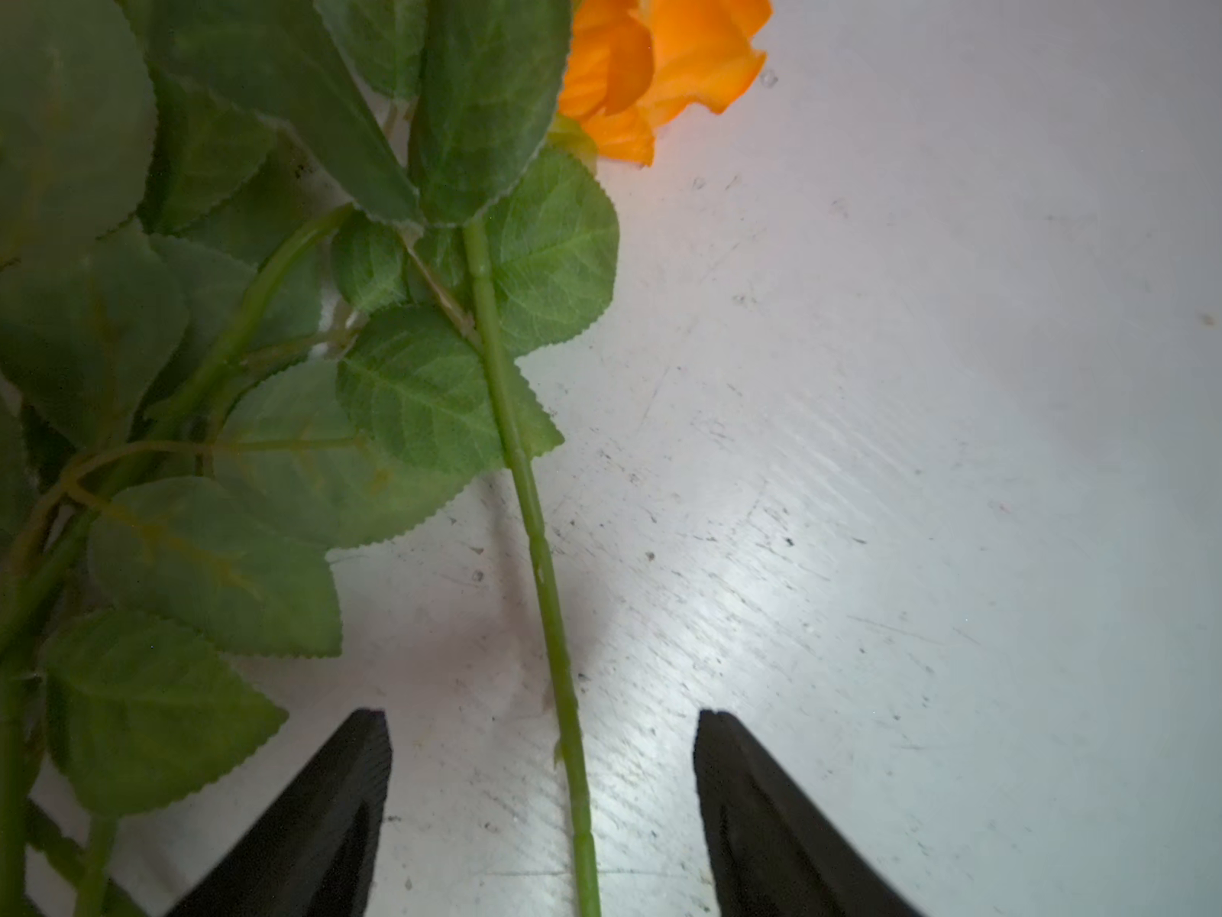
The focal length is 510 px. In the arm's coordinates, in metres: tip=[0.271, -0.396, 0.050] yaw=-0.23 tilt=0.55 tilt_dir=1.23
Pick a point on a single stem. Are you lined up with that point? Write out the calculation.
Single stem: at (535, 555)
Going straight down, the gripper lands at: (527, 674)
Error right in the picture ≈ 0.002 m
Error up in the picture ≈ 0.028 m
Picture right, in the arm's axes = (cos(yaw), sin(yaw)) = (cos(-0.23), sin(-0.23)) = (0.974, -0.228)
Picture up, in the arm's axes = (-sin(yaw), cos(yaw)) = (0.228, 0.974)
Move = error right · picture right + error up · picture up = 0.002 · (0.974, -0.228) + 0.028 · (0.228, 0.974) = (0.008, 0.027) m
Goal = tip + move = (0.271, -0.396) + (0.008, 0.027) = (0.279, -0.369) m
Distance to move = √(0.008² + 0.027²) = 0.028 m
Lined up (within 0.02 m)? 0.028 ≥ 0.02, so no
